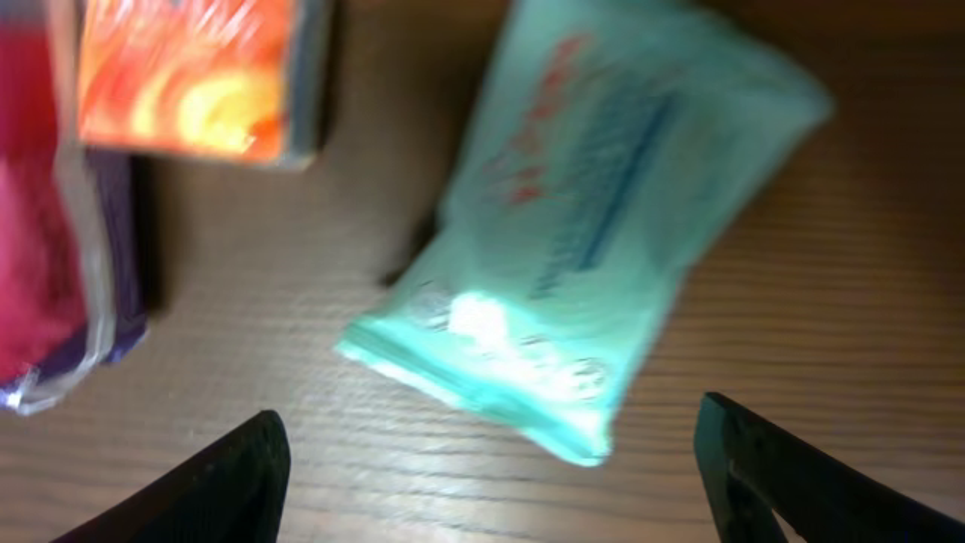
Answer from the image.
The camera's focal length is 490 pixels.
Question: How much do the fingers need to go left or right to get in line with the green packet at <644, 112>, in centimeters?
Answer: My estimate is 3.8 cm right.

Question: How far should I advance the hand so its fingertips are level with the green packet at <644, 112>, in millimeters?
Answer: Still 45 mm.

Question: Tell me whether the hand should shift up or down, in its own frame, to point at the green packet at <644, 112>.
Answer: Shift up.

